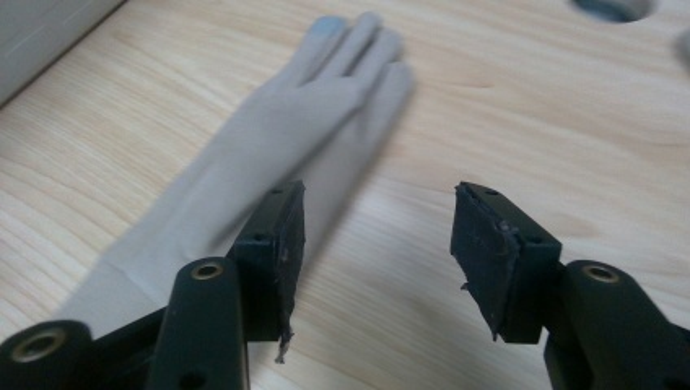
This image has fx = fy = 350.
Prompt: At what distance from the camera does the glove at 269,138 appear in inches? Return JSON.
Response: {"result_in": 6.3}

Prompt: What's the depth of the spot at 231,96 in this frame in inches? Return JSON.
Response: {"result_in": 8.1}

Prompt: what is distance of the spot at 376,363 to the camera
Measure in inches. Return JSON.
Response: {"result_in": 5.4}

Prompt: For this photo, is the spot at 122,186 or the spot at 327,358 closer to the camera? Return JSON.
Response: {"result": "spot at 327,358"}

